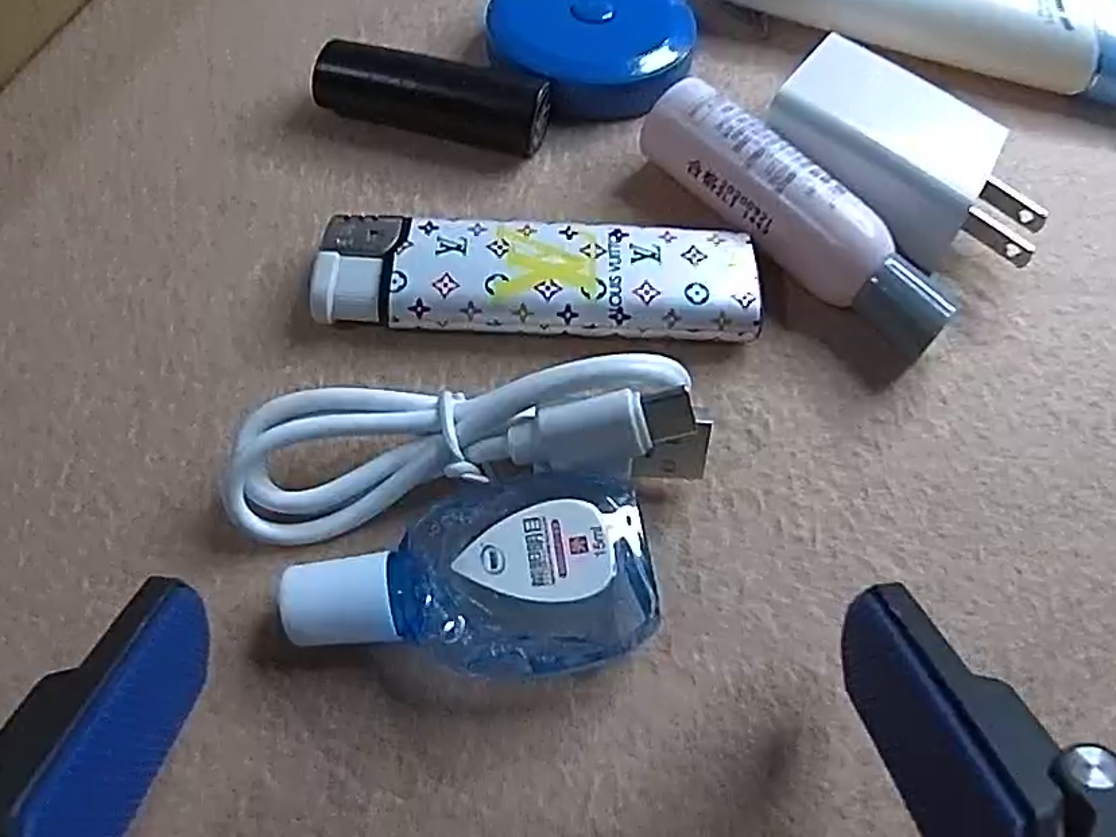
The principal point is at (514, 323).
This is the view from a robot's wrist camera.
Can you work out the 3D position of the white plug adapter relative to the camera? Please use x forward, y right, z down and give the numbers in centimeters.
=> [15.0, 7.3, -4.4]
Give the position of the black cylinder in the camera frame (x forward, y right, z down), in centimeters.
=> [16.6, -1.1, -5.2]
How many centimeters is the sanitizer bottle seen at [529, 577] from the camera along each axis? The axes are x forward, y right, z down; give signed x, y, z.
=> [11.2, 0.1, 3.0]
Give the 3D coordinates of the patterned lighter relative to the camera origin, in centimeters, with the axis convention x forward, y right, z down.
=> [14.6, -1.9, -1.5]
